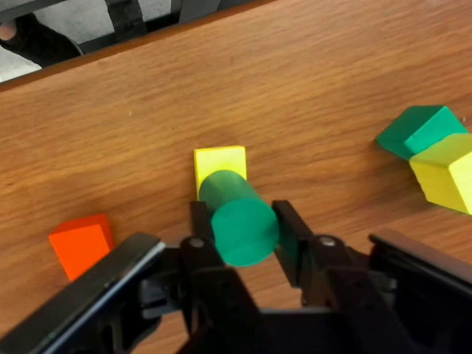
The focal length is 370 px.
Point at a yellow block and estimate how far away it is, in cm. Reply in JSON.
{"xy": [459, 167], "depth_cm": 17.8}
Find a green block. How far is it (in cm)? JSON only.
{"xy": [425, 123], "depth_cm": 20.0}
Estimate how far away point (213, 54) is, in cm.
21.9
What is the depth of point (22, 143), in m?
0.224
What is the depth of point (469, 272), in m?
0.111
